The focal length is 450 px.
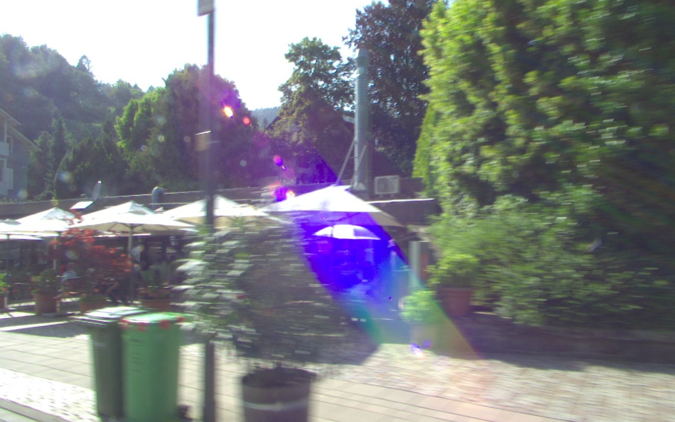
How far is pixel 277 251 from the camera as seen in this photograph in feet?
11.6

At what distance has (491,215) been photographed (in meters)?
9.90

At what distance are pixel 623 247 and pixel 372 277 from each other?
15.5 feet

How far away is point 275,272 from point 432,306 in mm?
4164

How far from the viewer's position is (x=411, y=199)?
14.5 m

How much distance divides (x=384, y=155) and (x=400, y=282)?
31.8 metres

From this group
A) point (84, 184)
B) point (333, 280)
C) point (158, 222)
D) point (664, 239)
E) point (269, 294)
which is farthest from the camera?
point (84, 184)

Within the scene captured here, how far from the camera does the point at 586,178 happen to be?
7100 millimetres

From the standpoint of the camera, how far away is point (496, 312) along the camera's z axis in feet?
23.7

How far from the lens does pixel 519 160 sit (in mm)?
7914

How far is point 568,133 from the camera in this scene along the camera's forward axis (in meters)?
6.95

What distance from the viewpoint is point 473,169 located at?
10.2m

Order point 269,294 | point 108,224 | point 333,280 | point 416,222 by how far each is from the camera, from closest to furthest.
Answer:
point 269,294 < point 333,280 < point 108,224 < point 416,222

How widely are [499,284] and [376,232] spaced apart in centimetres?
685

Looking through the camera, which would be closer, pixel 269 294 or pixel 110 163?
pixel 269 294

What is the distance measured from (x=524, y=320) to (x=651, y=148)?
9.59ft

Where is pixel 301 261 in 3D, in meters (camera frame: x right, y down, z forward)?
(-0.26, 0.35, 3.25)

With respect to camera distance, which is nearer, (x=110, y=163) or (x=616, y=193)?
(x=616, y=193)

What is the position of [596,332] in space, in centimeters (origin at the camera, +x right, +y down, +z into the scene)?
(349, 157, 596)

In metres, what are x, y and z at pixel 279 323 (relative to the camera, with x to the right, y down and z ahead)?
(-1.24, 2.32, 9.61)

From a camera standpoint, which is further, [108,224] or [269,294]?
[108,224]

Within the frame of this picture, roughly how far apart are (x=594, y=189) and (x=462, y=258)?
8.27 ft

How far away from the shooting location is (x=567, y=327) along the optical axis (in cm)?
614
